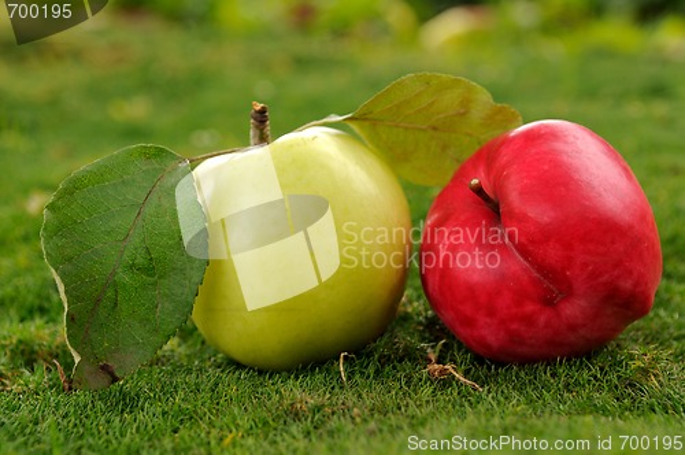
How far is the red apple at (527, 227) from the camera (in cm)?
48.8
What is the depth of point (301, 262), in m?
0.502
